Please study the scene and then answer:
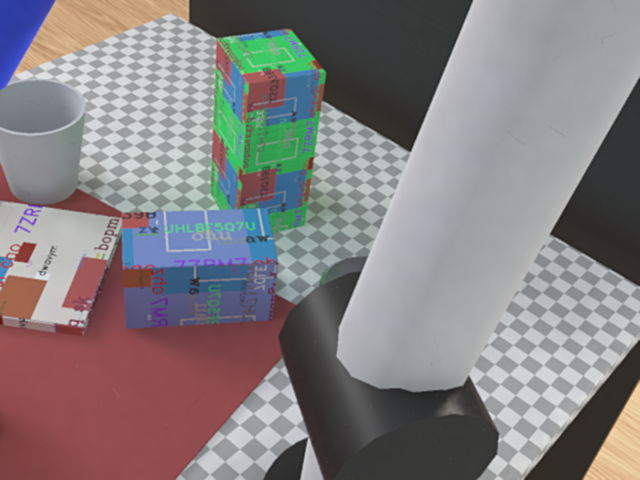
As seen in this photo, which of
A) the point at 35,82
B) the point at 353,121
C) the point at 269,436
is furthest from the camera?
the point at 353,121

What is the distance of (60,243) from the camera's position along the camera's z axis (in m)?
0.796

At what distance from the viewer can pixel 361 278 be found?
1.554 ft

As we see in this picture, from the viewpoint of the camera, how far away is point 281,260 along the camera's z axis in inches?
32.81

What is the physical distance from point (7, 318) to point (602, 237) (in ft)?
1.922

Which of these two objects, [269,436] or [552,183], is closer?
[552,183]

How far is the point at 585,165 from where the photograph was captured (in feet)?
1.272

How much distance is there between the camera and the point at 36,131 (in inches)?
34.14

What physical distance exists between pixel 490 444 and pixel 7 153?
0.524 meters

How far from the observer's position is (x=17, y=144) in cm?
78.5

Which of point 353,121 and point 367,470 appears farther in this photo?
point 353,121

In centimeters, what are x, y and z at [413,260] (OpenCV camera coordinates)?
(4.5, 1.0, 42.3)

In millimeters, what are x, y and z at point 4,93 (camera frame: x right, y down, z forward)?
(-296, -137, 827)

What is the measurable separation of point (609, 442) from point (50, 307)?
1.299 metres

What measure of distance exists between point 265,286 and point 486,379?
0.673 feet

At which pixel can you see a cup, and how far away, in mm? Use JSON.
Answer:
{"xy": [45, 154], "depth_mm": 798}

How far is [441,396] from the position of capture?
0.466 meters

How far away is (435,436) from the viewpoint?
0.469 metres
